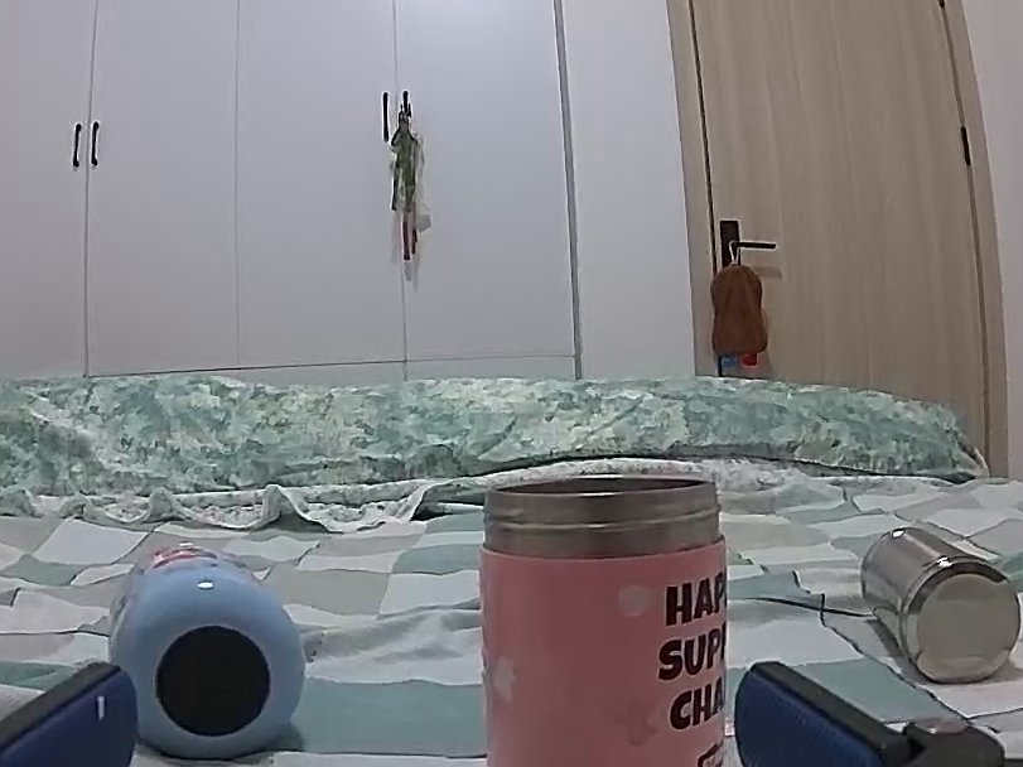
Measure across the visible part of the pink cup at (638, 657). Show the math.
Actual size ≈ 8.0 cm
Endpoints: (481, 657), (725, 657)
Size in the image = 725 − 481 = 244 px
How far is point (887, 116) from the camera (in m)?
2.324
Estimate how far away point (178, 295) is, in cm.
239.8
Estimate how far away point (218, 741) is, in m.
0.362
